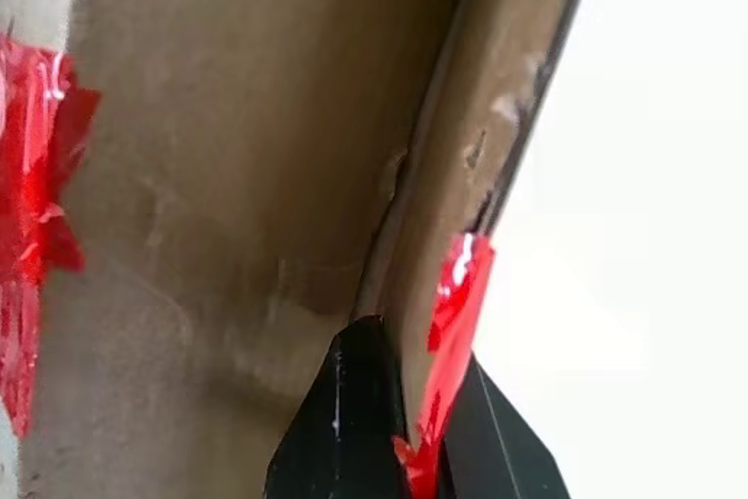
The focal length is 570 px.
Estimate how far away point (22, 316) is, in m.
0.068
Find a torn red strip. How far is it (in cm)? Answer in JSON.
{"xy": [21, 108], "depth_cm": 6.1}
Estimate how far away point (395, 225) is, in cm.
9.9
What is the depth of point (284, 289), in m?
0.093
